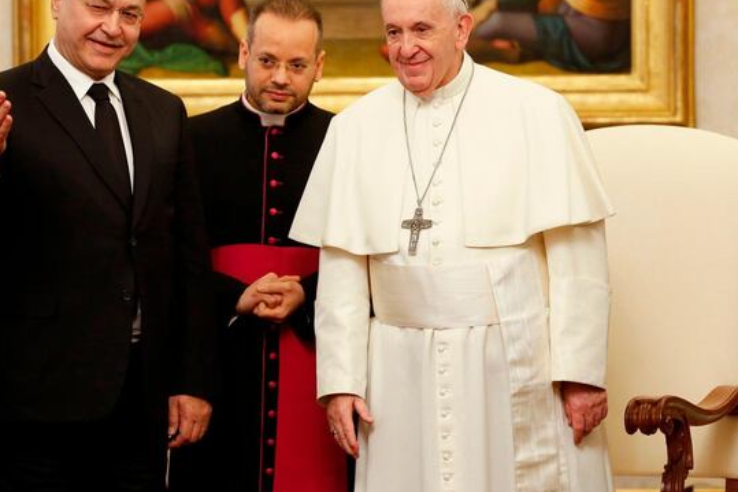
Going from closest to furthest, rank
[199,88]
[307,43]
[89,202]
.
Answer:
[89,202] < [307,43] < [199,88]

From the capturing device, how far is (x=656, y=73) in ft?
18.8

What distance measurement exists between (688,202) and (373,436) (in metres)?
1.50

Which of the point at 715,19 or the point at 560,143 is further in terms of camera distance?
the point at 715,19

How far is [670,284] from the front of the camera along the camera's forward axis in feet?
15.8

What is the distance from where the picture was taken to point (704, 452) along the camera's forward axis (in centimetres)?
473

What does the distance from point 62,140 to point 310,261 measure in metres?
1.03

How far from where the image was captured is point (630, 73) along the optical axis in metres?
5.75

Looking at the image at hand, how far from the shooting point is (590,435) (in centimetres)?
394

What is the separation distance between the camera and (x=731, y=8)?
232 inches

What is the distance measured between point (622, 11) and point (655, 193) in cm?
116

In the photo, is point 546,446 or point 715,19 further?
point 715,19

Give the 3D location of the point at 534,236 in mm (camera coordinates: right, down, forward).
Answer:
(447, -26, 3970)

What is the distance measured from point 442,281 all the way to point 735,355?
1.32 metres

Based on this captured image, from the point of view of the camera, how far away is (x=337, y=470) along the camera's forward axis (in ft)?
14.3

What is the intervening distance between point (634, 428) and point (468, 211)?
0.81 m

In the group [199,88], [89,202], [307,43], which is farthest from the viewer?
[199,88]

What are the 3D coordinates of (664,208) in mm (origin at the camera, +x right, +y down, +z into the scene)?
(973, -123, 4858)

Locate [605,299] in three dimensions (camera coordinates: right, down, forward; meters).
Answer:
(0.63, 0.14, 3.91)

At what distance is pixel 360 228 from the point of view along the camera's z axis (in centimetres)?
402

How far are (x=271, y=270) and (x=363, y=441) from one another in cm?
68

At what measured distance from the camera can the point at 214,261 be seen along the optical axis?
446cm
